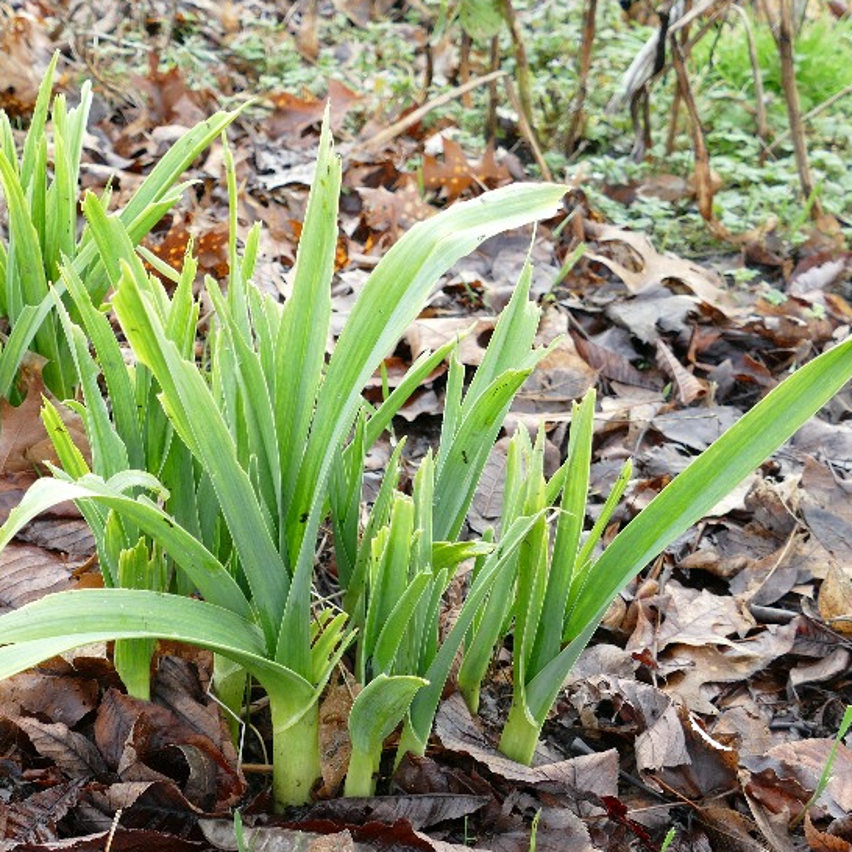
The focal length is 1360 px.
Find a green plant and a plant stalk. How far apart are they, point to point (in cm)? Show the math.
Green plant: at (244, 475), depth ≈ 48.4 cm
Plant stalk: at (294, 749), depth ≈ 55.5 cm
Offset across the image ≈ 10.9 cm
Depth offset = 55.5 - 48.4 = 7.1 cm
Total distance = √(offset across the image² + depth offset²) = √(10.9² + 7.1²) = 13.0 cm
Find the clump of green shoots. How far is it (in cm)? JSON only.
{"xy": [287, 475], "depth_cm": 51.4}
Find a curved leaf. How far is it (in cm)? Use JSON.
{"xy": [53, 640], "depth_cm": 43.0}
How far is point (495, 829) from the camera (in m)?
0.564
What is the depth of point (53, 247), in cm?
72.8
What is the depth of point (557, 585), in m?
0.502
